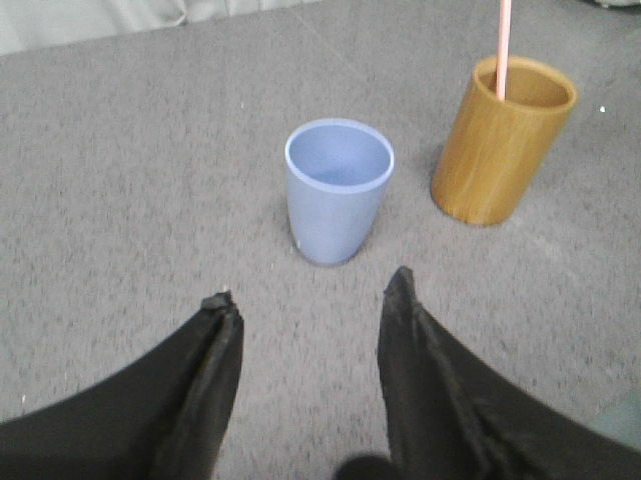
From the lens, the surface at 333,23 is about 70.3 cm away.
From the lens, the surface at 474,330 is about 38.4 cm away.
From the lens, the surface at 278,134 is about 52.7 cm away.
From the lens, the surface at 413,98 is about 59.3 cm away.
